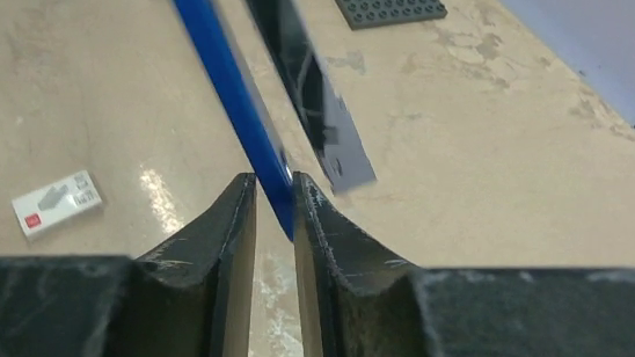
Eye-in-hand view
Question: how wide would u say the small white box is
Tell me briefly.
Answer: Looks like 30 millimeters.

